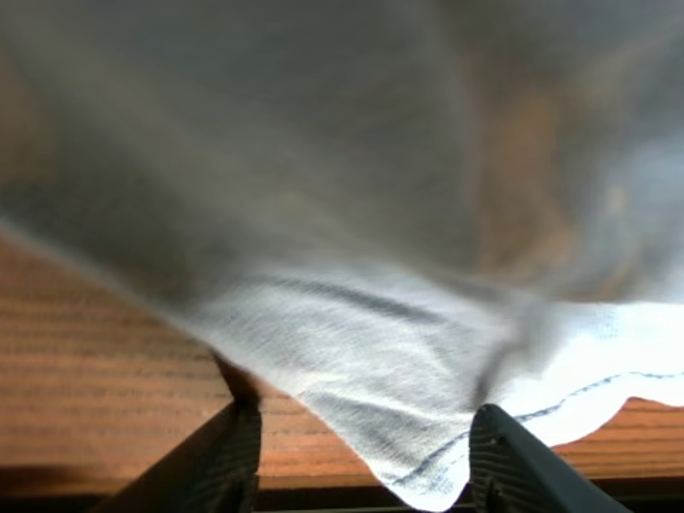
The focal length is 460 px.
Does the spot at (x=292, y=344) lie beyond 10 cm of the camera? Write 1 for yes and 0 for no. 0
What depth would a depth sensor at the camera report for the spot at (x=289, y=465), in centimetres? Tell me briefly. Roughly 11.9 cm from the viewpoint.
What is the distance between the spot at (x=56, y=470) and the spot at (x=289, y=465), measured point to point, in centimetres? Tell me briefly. roughly 5.3 cm
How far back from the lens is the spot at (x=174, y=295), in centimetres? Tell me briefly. 5.8 cm, roughly.
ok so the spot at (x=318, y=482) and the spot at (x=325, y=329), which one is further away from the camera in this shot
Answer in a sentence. I think the spot at (x=318, y=482).
